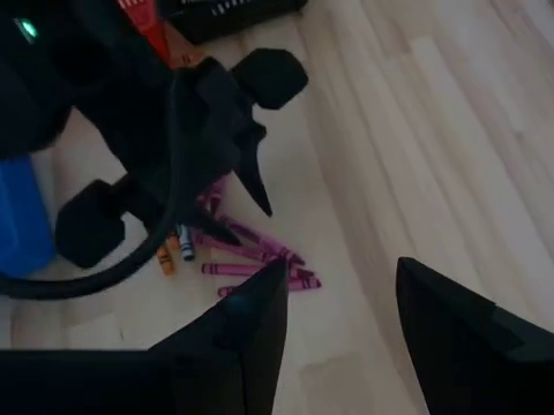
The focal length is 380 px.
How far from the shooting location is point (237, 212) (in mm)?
328

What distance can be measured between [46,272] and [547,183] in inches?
17.04

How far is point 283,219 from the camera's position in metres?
0.32

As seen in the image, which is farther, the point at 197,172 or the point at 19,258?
the point at 19,258

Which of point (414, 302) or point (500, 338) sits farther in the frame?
point (414, 302)

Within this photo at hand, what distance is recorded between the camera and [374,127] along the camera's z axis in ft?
1.08

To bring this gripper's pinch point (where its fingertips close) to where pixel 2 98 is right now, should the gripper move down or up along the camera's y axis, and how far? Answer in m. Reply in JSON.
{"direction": "up", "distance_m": 0.056}

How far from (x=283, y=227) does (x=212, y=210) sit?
6.4 centimetres

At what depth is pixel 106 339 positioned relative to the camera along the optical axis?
0.32 meters

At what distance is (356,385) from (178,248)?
18.0cm

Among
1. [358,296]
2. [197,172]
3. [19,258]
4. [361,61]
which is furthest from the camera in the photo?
[361,61]

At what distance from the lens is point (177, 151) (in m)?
0.18

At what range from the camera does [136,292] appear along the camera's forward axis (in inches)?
12.73

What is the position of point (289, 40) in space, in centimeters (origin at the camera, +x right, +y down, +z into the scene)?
(1.3, -16.9, 37.9)

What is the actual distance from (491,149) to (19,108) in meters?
0.32

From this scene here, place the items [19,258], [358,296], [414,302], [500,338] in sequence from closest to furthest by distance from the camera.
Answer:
[500,338] < [414,302] < [358,296] < [19,258]

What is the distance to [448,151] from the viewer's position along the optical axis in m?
0.31

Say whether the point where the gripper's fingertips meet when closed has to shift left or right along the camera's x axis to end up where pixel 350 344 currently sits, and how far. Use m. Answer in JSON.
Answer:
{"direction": "right", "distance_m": 0.035}

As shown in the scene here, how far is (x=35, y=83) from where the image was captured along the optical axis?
0.14 meters

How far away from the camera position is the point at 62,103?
15.8cm

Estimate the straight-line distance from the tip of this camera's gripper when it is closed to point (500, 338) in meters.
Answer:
0.05

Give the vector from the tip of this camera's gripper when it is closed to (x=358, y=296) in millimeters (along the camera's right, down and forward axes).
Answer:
(43, 50, 177)

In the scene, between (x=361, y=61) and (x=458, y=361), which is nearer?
(x=458, y=361)

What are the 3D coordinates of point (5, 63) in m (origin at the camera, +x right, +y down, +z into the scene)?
(-0.088, -0.047, 0.129)

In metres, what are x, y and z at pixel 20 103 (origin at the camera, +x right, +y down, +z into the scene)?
(-0.089, -0.036, 0.137)

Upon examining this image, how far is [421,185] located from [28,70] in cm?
26.7

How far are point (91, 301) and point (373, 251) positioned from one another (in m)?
0.24
